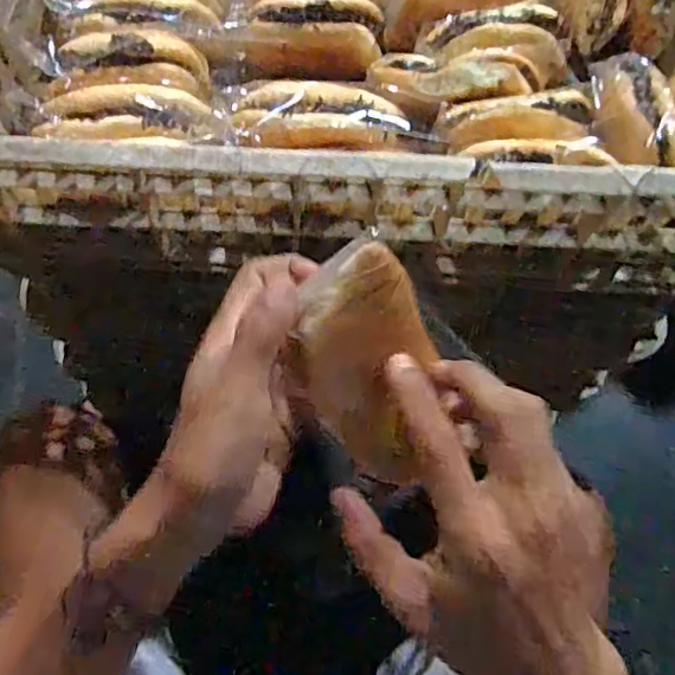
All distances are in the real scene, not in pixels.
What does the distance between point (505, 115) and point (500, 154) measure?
0.035m

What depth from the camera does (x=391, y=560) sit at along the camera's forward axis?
334 millimetres

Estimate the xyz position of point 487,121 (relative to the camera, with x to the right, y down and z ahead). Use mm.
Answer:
(110, -160, 466)

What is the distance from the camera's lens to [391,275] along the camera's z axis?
0.319m

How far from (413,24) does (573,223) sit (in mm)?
248

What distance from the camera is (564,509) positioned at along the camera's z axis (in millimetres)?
329

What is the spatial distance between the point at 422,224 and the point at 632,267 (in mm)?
173

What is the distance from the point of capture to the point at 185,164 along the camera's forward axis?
14.60 inches

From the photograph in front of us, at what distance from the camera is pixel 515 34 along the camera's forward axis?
508 millimetres

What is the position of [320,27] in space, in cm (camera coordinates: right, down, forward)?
(-1.4, -26.3, 51.8)

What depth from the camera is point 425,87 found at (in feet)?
1.597

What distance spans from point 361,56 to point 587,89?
183 millimetres

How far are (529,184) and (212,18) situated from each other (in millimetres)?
322

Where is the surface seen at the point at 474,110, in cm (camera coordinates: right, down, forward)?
(10.2, -17.0, 47.2)

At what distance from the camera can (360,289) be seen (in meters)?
0.315

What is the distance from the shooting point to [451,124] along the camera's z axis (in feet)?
1.580

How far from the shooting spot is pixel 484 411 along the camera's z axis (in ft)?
1.044
